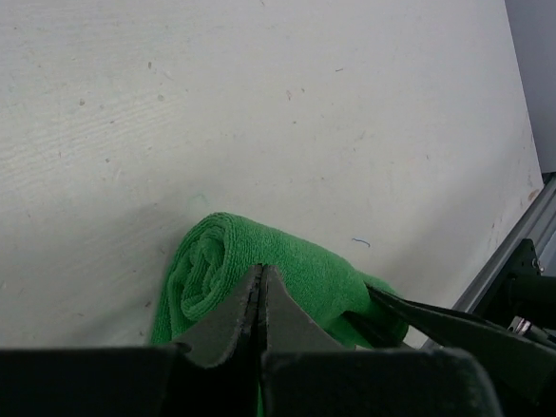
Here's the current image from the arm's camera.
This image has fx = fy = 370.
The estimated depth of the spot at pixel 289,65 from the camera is 11 inches.
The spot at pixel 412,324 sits 8 inches from the camera.
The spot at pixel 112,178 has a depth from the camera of 8 inches.
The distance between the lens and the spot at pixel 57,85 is 7 inches.
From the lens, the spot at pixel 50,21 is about 7 inches away.
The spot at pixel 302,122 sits 11 inches from the camera.
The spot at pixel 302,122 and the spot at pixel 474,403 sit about 10 inches from each other.
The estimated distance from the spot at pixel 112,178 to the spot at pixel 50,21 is 3 inches.
